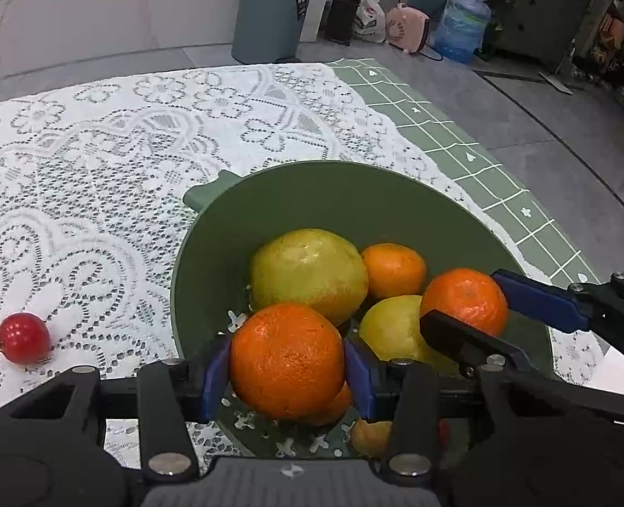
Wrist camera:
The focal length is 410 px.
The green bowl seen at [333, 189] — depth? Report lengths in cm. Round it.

25 cm

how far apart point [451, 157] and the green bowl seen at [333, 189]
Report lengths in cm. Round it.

26 cm

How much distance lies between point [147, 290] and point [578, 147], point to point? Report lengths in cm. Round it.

226 cm

